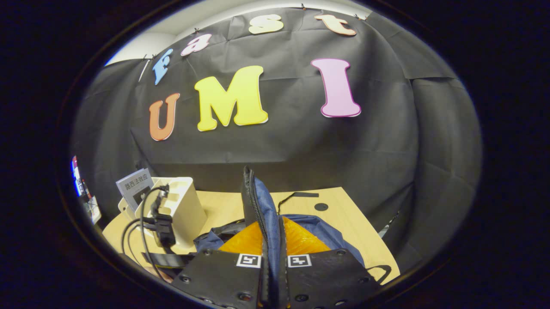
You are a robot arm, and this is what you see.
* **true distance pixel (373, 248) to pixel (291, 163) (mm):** 476
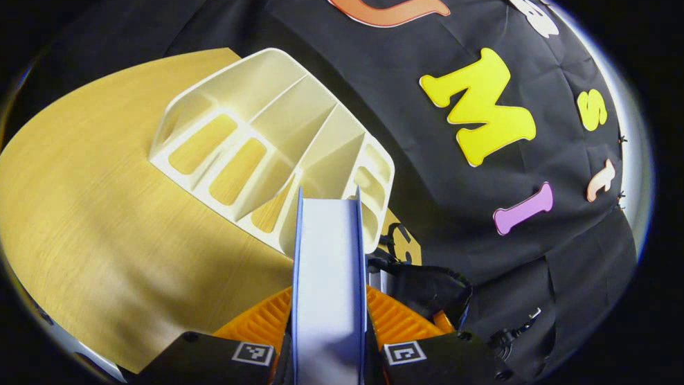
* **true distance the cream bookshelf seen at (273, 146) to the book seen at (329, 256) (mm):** 373
